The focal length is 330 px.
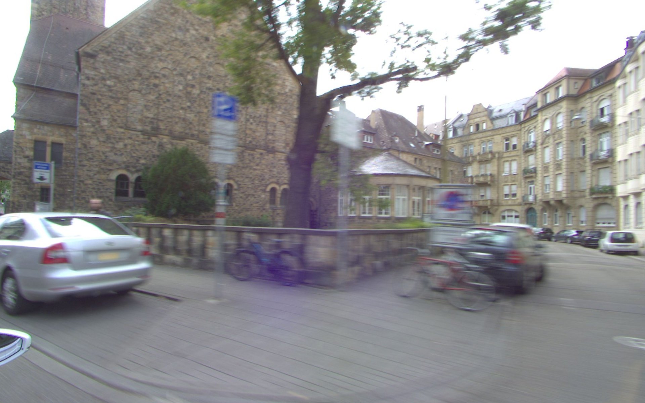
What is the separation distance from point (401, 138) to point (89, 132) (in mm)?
31197

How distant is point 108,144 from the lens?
20.5 meters

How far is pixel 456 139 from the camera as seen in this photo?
5875 centimetres

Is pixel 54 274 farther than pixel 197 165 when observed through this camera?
No

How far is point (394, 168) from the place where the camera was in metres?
28.0

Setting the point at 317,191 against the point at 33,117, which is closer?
the point at 33,117

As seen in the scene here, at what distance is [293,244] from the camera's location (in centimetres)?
689

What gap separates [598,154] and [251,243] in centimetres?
4363

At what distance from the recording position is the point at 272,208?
26.8 metres

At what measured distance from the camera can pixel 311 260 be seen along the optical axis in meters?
6.62

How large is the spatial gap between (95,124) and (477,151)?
53.4 metres

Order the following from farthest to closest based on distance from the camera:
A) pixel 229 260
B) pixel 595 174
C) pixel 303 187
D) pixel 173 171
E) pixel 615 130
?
1. pixel 595 174
2. pixel 615 130
3. pixel 173 171
4. pixel 303 187
5. pixel 229 260

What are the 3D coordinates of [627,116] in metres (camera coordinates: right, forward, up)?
(28.58, 31.01, 8.25)

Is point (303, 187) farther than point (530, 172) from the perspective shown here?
No

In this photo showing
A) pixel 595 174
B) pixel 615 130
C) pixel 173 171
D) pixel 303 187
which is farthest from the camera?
pixel 595 174

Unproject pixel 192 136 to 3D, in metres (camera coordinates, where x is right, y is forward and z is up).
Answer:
(-9.22, 23.44, 4.88)

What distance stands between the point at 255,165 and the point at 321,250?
67.5 ft

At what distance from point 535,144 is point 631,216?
18737mm

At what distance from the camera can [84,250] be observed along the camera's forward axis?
476 centimetres

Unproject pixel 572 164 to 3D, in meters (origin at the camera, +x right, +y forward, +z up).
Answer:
(29.63, 39.19, 4.91)

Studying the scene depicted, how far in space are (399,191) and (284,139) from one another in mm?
10530

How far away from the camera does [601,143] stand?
36440 mm

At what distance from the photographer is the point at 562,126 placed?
41688mm
